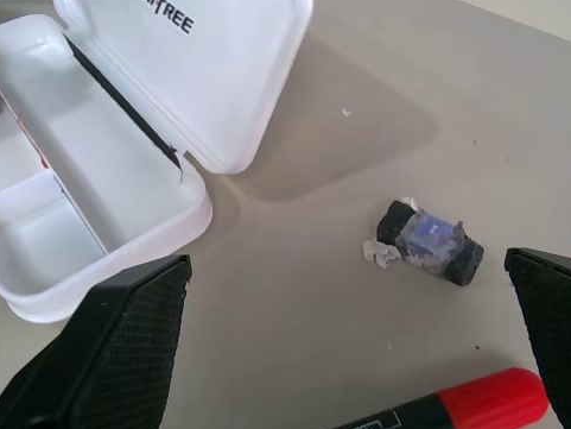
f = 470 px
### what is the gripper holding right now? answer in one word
nothing

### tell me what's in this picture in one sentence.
an open white case, a small worn object with black ends and a purplish-blue middle, and a red and black marker-like object sit on a greyish surface, with dark gripper fingers at the edges.

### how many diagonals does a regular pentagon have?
a regular pentagon has five diagonals.

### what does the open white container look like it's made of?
it looks like it's made of smooth, hard plastic.

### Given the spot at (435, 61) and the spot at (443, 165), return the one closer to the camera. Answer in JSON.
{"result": "spot at (443, 165)"}

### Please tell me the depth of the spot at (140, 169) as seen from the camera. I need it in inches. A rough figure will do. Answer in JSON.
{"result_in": 9}

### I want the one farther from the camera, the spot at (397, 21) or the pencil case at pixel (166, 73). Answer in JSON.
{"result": "spot at (397, 21)"}

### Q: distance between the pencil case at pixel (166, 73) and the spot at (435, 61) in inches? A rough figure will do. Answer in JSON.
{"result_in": 6}

